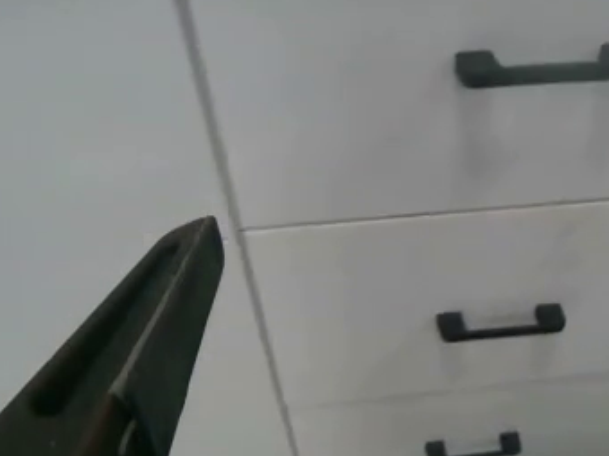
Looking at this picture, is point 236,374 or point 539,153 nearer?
point 539,153

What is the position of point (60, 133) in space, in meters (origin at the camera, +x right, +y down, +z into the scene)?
(-0.133, -0.052, 0.355)

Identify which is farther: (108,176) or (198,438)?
(198,438)

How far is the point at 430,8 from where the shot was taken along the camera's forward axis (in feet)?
1.012

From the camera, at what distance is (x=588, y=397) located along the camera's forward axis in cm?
57.8

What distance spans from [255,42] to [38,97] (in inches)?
4.71

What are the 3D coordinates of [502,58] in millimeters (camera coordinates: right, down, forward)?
(114, -98, 328)

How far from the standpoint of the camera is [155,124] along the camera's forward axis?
35.2cm

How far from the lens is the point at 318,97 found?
0.343m

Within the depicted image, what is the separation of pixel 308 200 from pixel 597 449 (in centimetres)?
52.7

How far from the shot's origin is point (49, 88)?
33.7cm

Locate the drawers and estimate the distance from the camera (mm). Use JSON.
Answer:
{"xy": [502, 271], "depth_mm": 443}

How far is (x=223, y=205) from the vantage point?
1.284ft

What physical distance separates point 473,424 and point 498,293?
0.213m

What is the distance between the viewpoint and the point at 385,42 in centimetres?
32.1

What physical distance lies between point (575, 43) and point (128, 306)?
31.1cm

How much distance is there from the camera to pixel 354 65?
0.330 meters

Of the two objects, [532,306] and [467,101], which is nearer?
[467,101]
